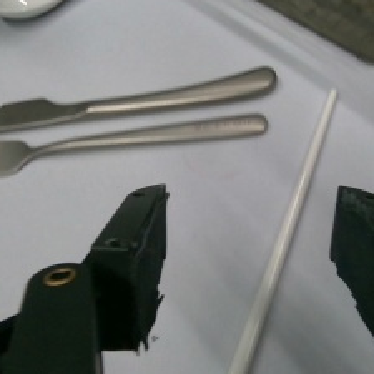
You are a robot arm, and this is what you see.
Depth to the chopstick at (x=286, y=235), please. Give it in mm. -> 160 millimetres
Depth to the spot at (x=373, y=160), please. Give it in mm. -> 169 millimetres
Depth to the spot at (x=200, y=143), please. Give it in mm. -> 191 millimetres
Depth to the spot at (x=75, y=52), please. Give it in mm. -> 245 millimetres
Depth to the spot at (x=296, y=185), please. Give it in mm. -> 171 millimetres
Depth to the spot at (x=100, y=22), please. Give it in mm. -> 256 millimetres
